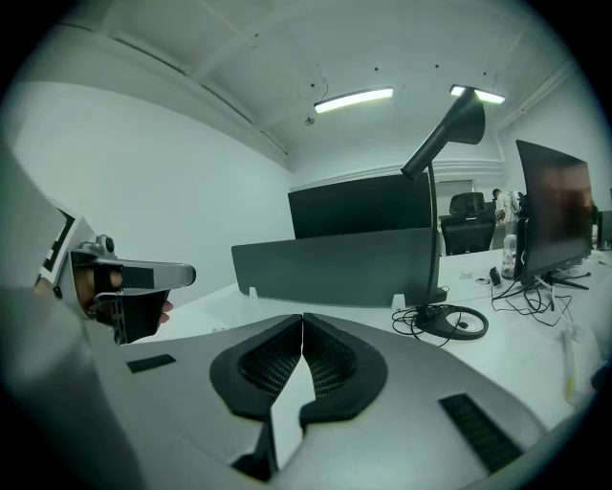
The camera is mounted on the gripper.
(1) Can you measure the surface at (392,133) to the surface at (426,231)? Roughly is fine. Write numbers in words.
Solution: Three hundred thirty-seven centimetres
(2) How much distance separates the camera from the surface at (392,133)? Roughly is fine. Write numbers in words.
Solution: Two hundred thirty-five centimetres
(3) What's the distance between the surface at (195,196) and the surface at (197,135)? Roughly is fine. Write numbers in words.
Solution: Seventy-eight centimetres
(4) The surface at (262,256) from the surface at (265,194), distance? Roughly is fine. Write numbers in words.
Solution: Two hundred one centimetres
